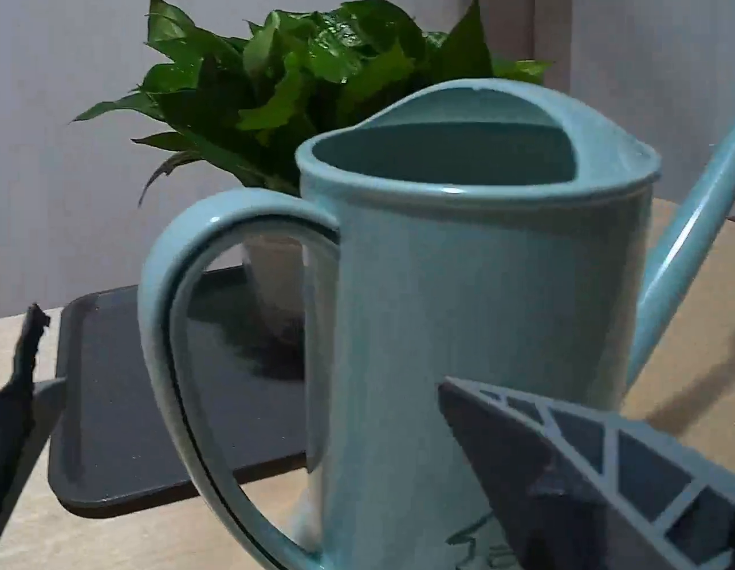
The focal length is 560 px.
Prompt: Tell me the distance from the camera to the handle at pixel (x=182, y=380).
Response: 14.7 cm

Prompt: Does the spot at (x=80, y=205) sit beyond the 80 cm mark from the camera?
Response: yes

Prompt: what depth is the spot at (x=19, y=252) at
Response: 151.9 cm

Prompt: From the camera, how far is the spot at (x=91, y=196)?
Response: 156.6 cm

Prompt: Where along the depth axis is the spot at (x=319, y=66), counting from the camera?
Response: 30.1 cm

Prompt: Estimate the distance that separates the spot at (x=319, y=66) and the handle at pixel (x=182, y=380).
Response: 21.5 cm

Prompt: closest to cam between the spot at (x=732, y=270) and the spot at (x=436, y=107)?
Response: the spot at (x=436, y=107)

